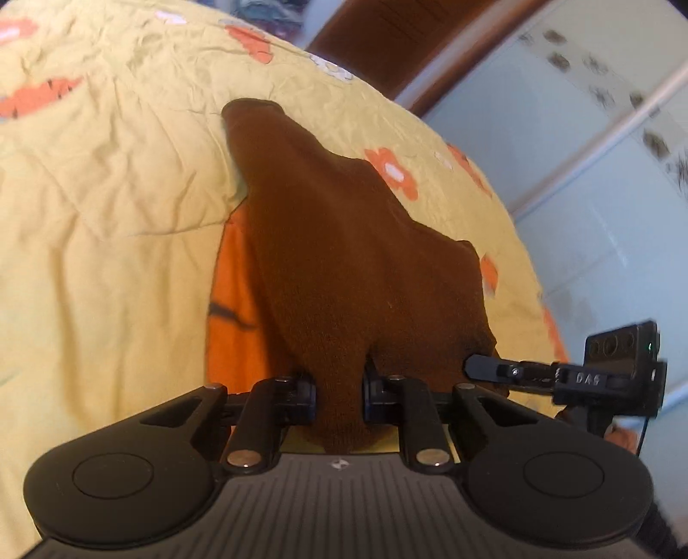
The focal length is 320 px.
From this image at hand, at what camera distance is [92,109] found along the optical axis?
0.167 metres

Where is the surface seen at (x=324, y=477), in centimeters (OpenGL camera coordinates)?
(-0.3, -3.7, -5.5)

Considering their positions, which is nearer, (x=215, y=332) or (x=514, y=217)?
(x=215, y=332)

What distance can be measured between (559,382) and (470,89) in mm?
1511

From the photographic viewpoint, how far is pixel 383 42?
6.341 feet

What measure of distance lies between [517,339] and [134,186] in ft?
1.568

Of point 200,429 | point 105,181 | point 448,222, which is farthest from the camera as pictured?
point 448,222

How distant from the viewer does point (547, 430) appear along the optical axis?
0.194ft

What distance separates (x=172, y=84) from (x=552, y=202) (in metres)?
1.065

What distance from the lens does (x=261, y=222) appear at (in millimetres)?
184

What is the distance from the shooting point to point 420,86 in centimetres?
221.0

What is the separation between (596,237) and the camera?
28.40 inches

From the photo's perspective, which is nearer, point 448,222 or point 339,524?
point 339,524

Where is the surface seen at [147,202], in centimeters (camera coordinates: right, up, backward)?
(-12.1, 5.4, -17.3)

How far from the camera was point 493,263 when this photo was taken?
48.5cm

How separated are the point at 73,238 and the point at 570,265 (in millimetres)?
1077

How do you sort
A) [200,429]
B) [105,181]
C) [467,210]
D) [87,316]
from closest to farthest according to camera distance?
[200,429] < [87,316] < [105,181] < [467,210]

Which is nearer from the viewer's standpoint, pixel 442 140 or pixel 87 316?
pixel 87 316

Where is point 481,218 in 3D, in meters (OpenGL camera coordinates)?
(0.276, 0.132, -0.570)

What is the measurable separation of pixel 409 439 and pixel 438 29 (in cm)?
282.2

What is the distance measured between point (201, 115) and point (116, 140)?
0.304ft

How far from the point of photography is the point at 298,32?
1.620 meters

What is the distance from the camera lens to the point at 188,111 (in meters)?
0.235
